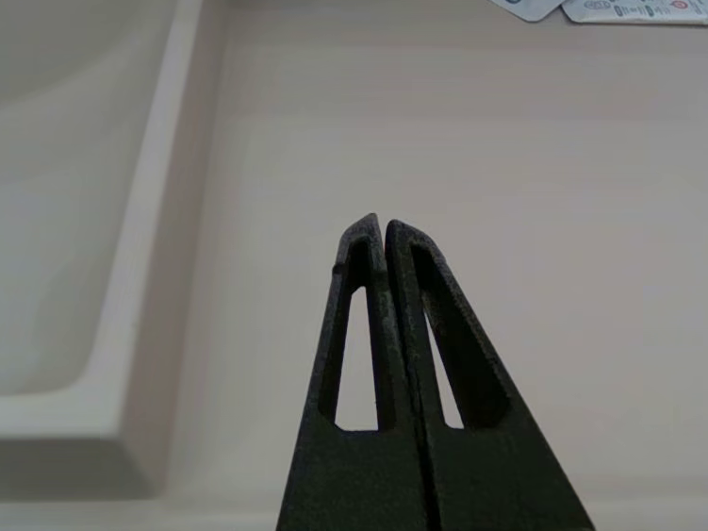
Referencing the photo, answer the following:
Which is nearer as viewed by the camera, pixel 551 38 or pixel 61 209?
pixel 61 209

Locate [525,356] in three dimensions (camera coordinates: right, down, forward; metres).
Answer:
(0.081, 0.043, 0.283)

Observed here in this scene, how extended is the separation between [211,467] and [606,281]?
0.698ft

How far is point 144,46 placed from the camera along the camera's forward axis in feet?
1.317

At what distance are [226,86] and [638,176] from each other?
26.2cm

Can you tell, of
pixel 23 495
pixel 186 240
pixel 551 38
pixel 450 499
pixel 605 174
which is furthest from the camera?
pixel 551 38

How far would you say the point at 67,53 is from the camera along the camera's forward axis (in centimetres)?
41.6

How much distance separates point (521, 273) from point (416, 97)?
0.146 metres

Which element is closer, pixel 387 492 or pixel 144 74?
pixel 387 492

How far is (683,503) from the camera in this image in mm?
242

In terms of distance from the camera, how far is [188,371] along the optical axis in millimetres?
272

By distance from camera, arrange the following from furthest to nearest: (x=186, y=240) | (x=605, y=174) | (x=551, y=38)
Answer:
(x=551, y=38), (x=605, y=174), (x=186, y=240)

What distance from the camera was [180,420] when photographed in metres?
0.258

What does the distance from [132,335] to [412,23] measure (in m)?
0.323

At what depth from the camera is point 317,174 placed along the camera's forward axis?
34.7 cm

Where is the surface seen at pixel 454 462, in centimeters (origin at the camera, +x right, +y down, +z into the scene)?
(1.2, 2.4, 7.3)

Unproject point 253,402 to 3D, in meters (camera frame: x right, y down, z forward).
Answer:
(-0.044, 0.061, 0.264)

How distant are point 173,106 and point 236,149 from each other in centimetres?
5.9

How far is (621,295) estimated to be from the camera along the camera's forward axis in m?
0.305

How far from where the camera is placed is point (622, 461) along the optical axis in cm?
25.3

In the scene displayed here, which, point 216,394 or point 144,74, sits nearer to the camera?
point 216,394

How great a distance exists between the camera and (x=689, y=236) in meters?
0.330

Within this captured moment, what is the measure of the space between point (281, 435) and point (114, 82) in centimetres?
28.2
